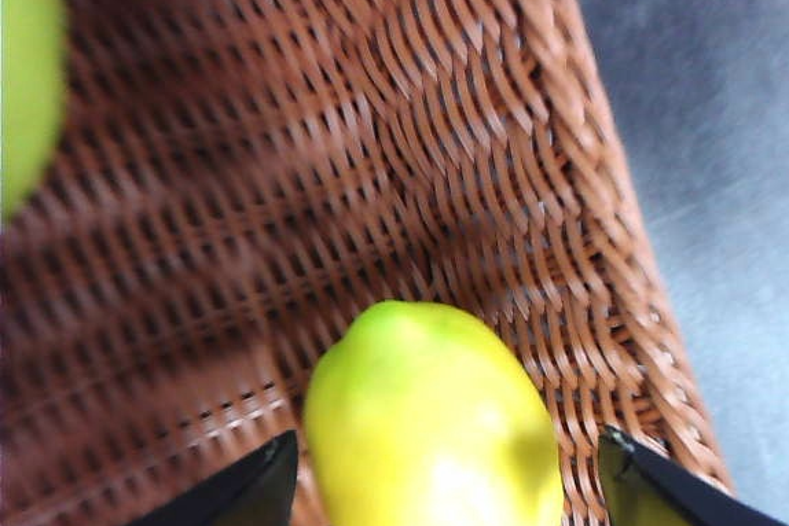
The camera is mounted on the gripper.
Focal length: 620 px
Q1. Say whether the basket located at x=275, y=199 is left of the gripper.
(a) No
(b) Yes
A1. b

Q2. How far in front of the tool tip does the basket located at x=275, y=199 sit along the approach axis, ignoring sideways offset?
(a) 0.6 inches
(b) 1.1 inches
(c) 3.6 inches
(d) 2.0 inches
A2. d

Q3. How far from the tips of my gripper is the lemon located at x=432, y=455? [inches]
A3. 0.4 inches.

